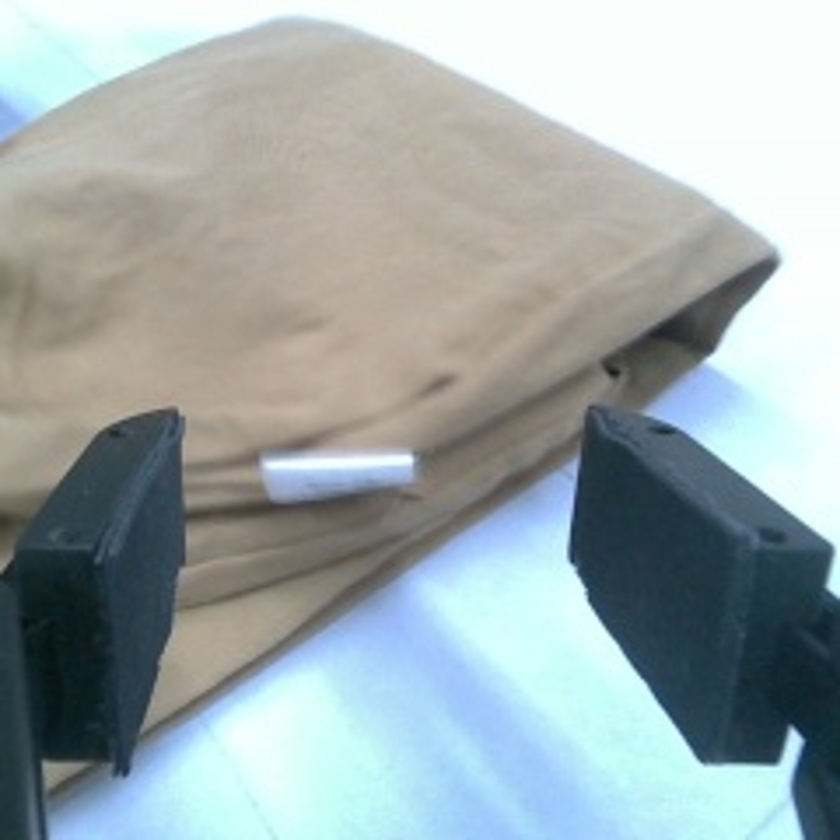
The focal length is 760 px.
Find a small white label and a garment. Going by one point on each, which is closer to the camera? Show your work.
Small white label: at (334, 470), depth ≈ 14.8 cm
Garment: at (236, 278), depth ≈ 17.8 cm
Comparison: 14.8 < 17.8
Answer: small white label
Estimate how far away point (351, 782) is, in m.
0.139
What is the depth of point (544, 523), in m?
0.163
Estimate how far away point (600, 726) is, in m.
0.138
